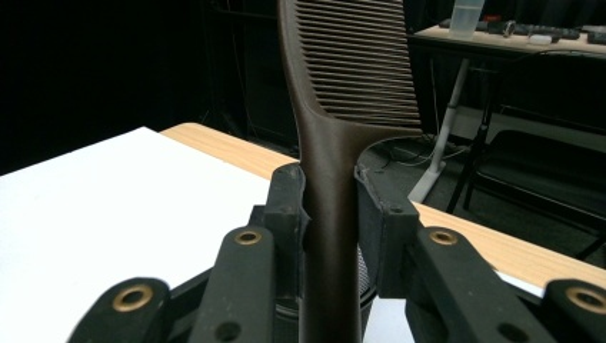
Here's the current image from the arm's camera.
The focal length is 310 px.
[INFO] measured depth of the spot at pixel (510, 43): 870 millimetres
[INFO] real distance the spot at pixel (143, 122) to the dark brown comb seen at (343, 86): 1491 millimetres
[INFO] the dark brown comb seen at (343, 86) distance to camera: 95 millimetres
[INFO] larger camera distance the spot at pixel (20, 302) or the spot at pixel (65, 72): the spot at pixel (65, 72)
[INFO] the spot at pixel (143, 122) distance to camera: 1385 millimetres
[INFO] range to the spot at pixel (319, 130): 88 millimetres
